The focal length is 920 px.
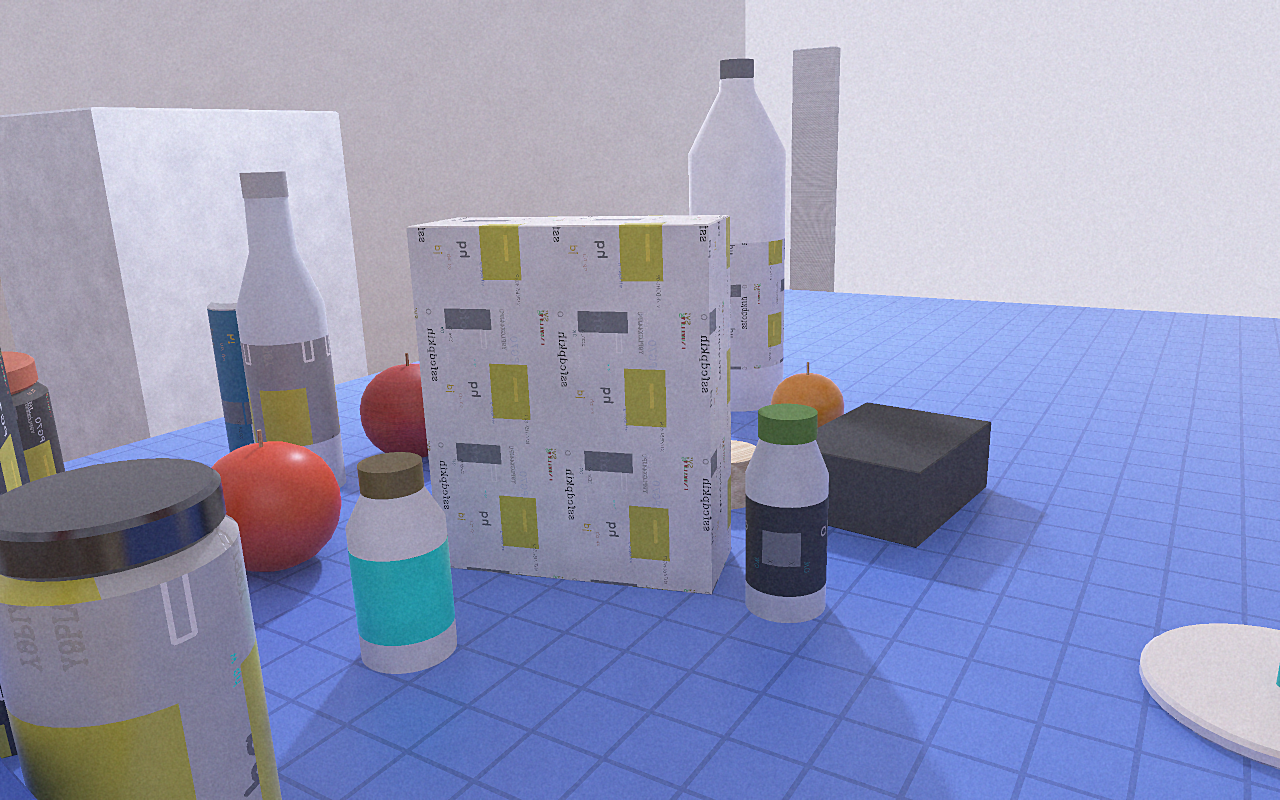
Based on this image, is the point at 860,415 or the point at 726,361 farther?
the point at 860,415

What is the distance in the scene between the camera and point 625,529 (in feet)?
1.672

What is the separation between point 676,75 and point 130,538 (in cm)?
549.9

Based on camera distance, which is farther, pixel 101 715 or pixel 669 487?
pixel 669 487

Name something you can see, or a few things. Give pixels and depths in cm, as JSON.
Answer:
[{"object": "bottle", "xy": [786, 517], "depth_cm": 45.9}]

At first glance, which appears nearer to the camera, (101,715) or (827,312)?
(101,715)

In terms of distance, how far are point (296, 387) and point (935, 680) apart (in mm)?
462

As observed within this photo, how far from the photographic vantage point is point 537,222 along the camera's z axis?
496mm

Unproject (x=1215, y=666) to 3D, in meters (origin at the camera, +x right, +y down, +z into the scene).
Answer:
(0.258, 0.120, 0.411)

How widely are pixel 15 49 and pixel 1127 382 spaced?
3.693 meters

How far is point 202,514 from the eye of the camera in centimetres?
27.9

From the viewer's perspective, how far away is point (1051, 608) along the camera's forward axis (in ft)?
1.579

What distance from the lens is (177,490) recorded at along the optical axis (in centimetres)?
28.2

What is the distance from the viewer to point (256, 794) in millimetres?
304

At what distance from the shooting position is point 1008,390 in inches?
35.17

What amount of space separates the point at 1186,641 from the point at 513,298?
371 mm

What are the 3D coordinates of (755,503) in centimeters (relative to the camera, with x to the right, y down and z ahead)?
(5.9, 5.3, 46.7)

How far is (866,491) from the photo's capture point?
1.865 ft
